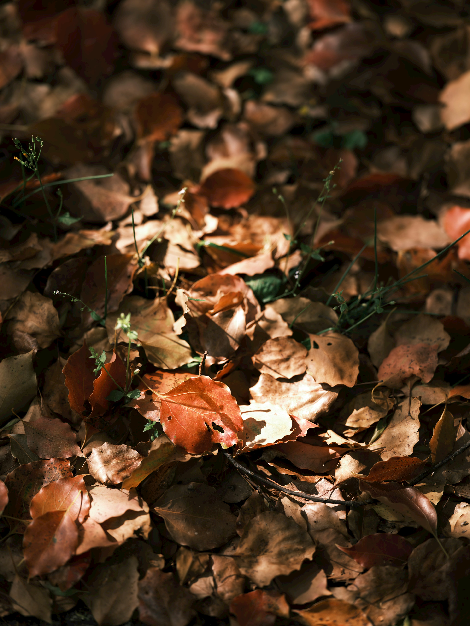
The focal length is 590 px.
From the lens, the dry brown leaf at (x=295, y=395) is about 18.3 in away.
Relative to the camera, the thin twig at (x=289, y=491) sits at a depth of 17.2 in.
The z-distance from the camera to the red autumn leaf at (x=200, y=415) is 17.2 in.
